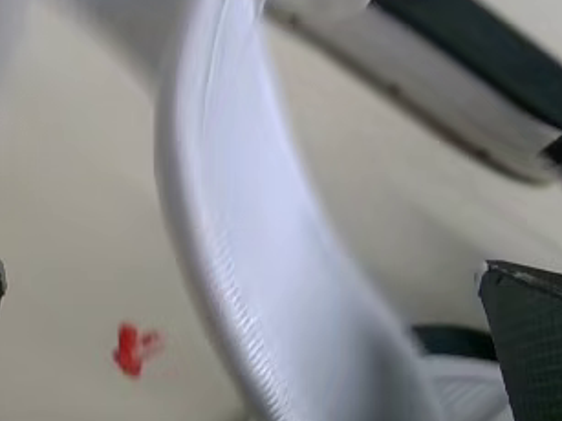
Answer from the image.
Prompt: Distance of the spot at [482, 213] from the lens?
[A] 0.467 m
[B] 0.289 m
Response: [B]

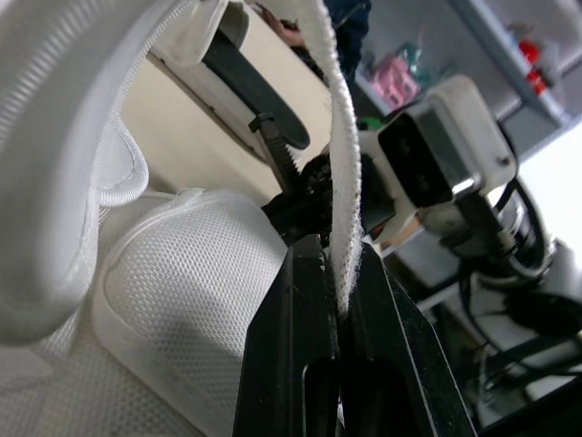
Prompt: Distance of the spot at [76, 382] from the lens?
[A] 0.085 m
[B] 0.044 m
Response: [A]

